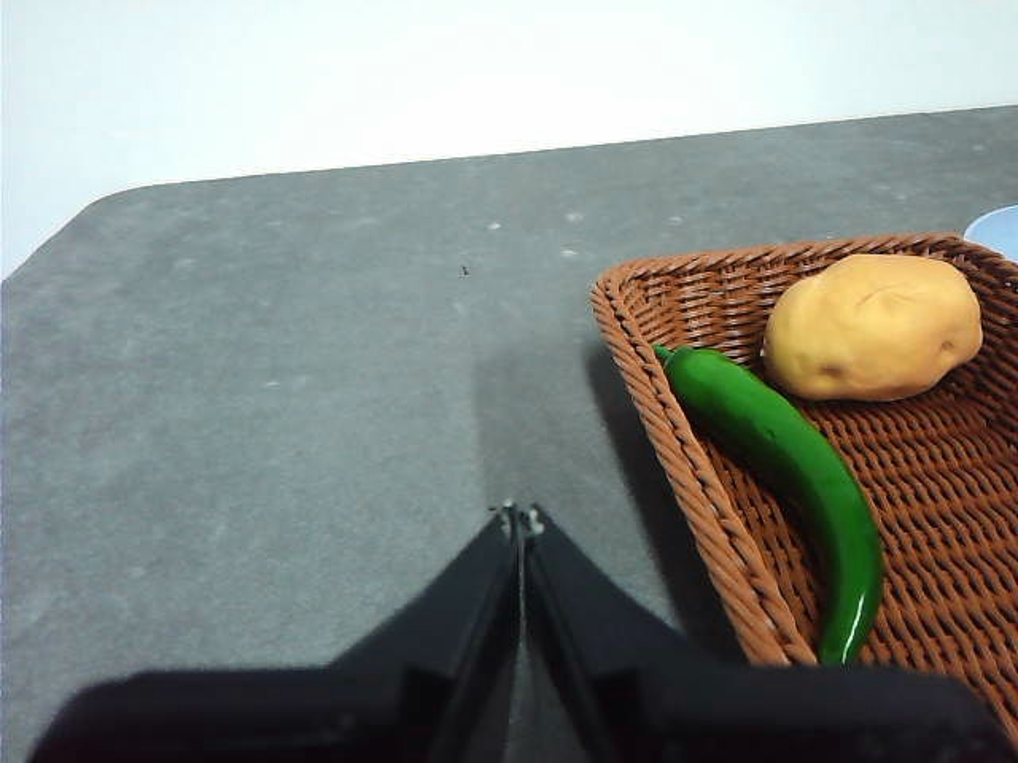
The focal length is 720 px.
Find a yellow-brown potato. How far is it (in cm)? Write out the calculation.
Pixel: (867, 329)
Edges: (767, 327), (980, 327)
Span in pixels = 980 − 767 = 213 px
Actual span ≈ 8.6 cm
Depth = focal length × actual span / span in pixels = 720 × 8.6 / 213 = 29.1 cm
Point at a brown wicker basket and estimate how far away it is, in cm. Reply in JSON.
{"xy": [931, 457], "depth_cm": 29.4}
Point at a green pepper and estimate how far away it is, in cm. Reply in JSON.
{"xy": [757, 428], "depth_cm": 27.7}
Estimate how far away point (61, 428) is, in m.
0.365
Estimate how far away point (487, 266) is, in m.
0.496
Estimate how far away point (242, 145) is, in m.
0.670
